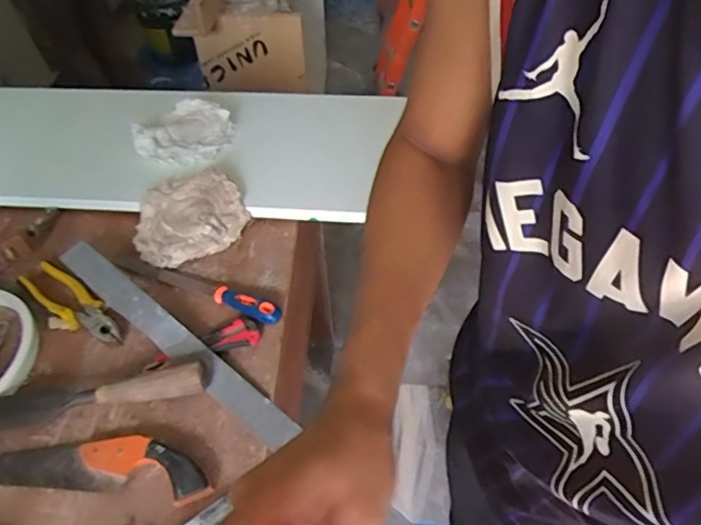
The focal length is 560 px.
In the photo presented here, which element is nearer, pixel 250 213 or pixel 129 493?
pixel 129 493

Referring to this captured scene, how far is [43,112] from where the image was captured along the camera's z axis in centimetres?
100.3

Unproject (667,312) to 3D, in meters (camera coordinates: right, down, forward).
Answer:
(0.152, 0.024, 0.271)

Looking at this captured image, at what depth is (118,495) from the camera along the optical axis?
64.4cm

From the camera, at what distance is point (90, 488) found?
64.9cm

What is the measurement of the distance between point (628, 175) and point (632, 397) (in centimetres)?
12.4

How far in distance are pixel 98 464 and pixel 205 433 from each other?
121mm

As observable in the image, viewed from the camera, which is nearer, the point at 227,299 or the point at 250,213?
the point at 227,299

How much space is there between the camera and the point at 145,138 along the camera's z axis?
3.164ft

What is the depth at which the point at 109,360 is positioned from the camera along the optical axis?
75.7 centimetres

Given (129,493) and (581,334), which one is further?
(129,493)

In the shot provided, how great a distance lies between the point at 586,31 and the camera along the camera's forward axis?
235 millimetres

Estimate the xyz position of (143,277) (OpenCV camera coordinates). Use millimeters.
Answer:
(-305, 21, 831)

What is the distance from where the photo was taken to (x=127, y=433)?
68.4cm

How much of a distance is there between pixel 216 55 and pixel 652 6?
171.3cm

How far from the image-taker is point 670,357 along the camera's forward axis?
267 millimetres

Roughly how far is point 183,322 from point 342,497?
1.723ft

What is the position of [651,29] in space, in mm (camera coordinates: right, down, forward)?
(115, -89, 212)

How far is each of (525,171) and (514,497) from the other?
31.7 centimetres

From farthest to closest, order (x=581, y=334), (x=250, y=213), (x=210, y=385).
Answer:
1. (x=250, y=213)
2. (x=210, y=385)
3. (x=581, y=334)

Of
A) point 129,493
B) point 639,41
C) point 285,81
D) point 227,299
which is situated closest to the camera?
point 639,41

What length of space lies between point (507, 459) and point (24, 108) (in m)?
0.979

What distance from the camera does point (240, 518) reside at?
28.0 cm
